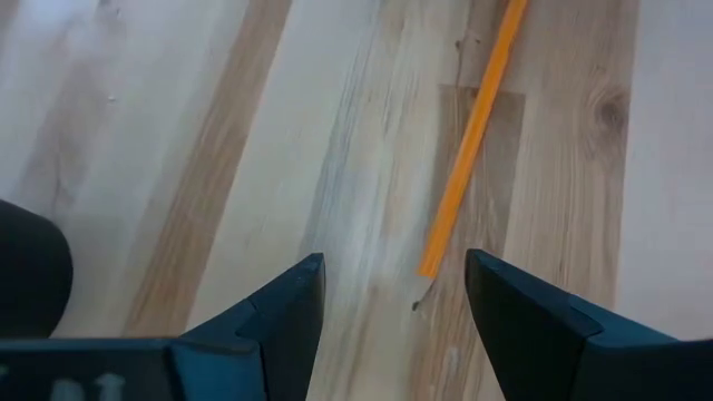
depth to the surface at (417, 272): 155 mm.
the surface at (259, 41) vs the surface at (570, 212) nearer camera: The surface at (570, 212).
line length the surface at (613, 52) to the surface at (417, 272): 137 mm.
the surface at (293, 90) z-depth: 188 mm.
lens-to-surface at (39, 326) distance: 165 mm.
